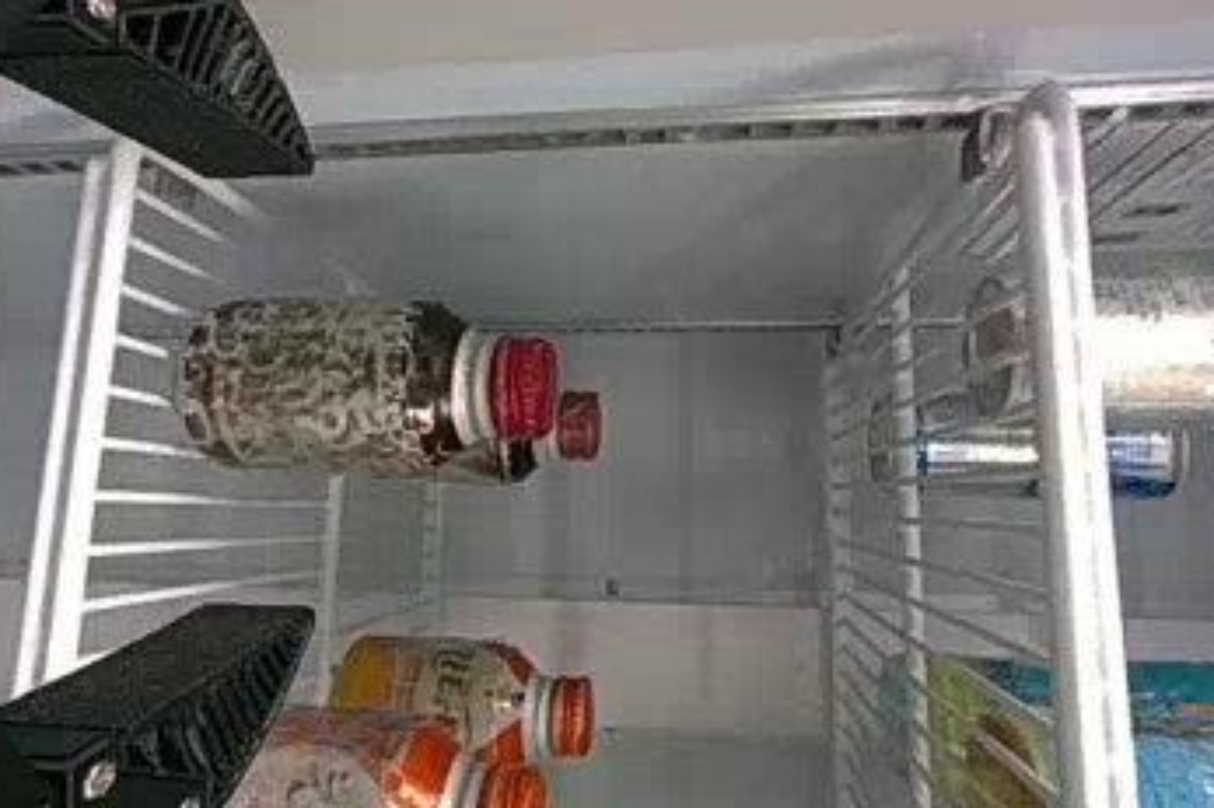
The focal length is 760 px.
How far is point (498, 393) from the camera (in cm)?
27.0
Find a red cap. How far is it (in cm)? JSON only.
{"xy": [526, 362], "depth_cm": 27.3}
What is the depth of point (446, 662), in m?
0.38
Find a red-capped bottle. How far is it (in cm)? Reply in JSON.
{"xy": [355, 383], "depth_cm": 25.7}
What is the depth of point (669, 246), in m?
0.37
